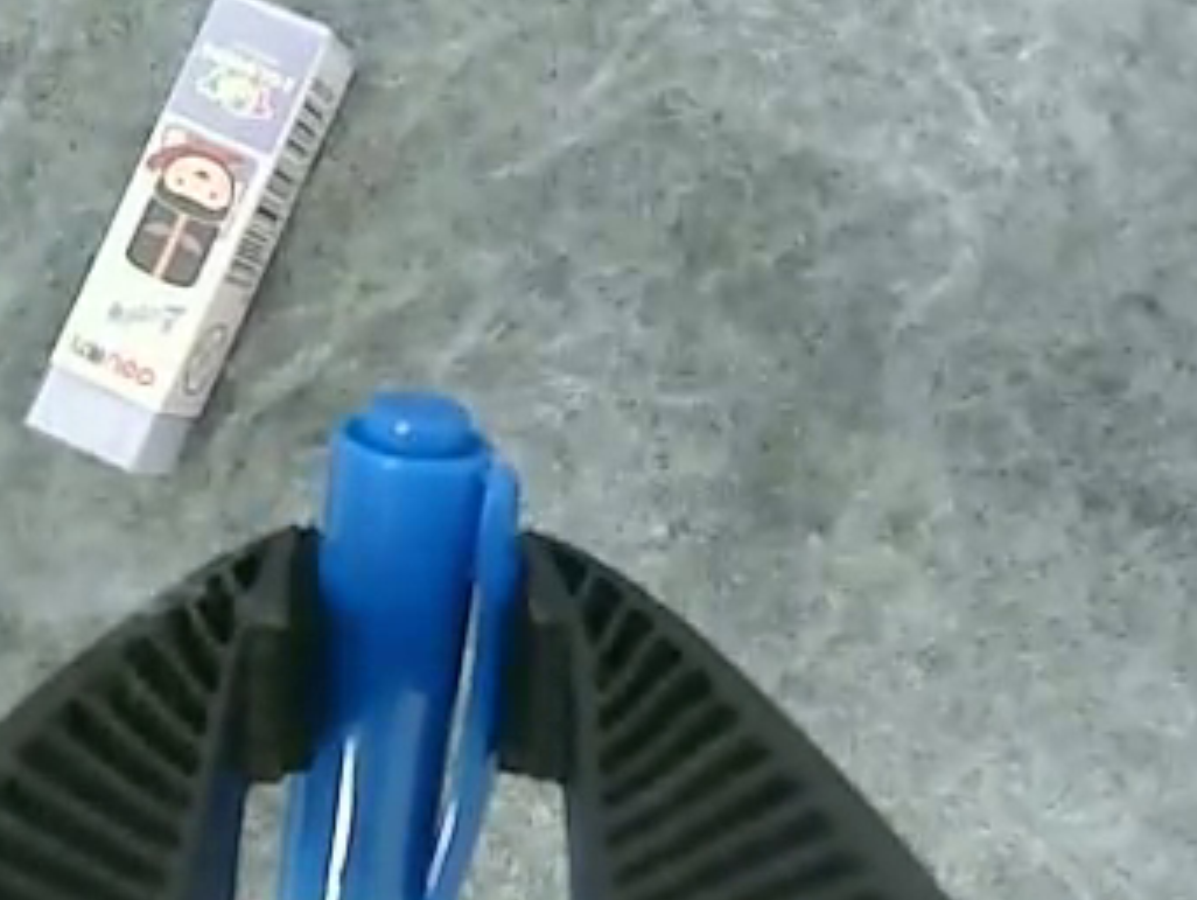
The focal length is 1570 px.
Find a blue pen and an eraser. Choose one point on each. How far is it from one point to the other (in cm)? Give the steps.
Blue pen: pixel (421, 502), depth ~ 12.2 cm
Eraser: pixel (162, 302), depth ~ 19.6 cm
Offset in the image plane ~ 4.0 cm
Depth offset = 19.6 - 12.2 = 7.4 cm
Straight-line distance = sqrt(offset in the image plane**2 + depth offset**2) = sqrt(4.0**2 + 7.4**2) = 8.4 cm
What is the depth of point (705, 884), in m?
0.093
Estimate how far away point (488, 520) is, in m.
0.126
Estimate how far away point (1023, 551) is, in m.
0.199
